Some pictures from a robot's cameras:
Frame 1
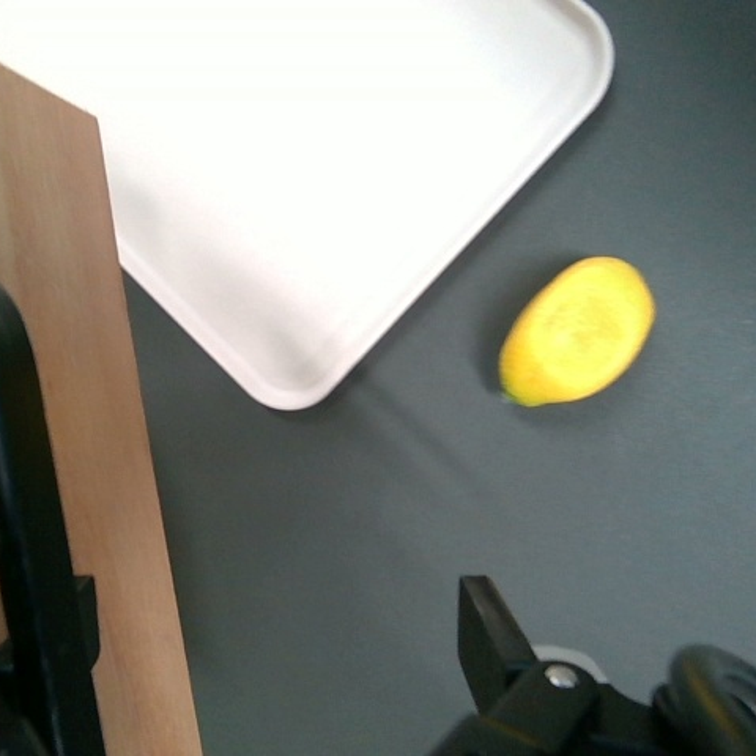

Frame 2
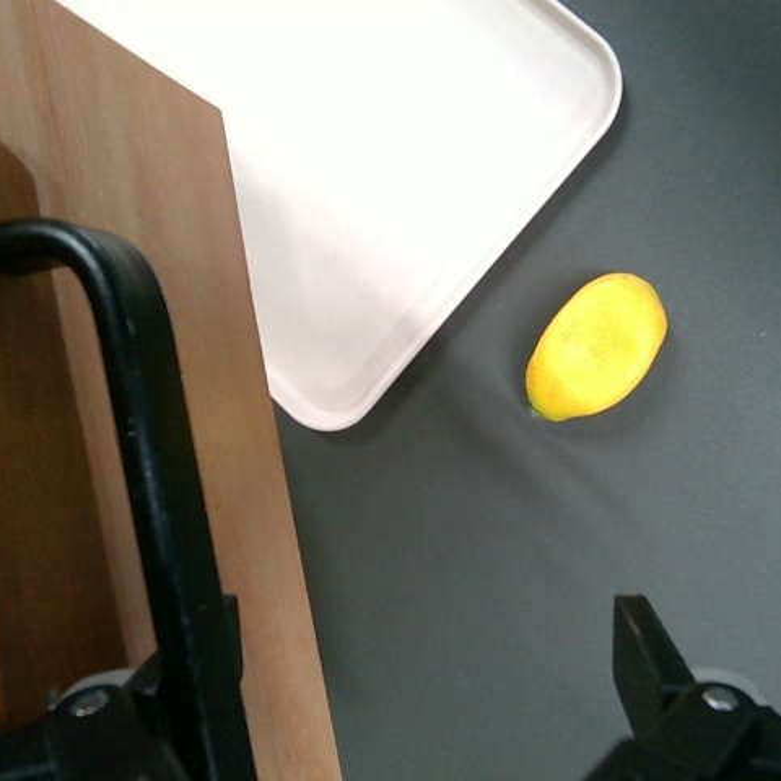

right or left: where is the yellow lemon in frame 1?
right
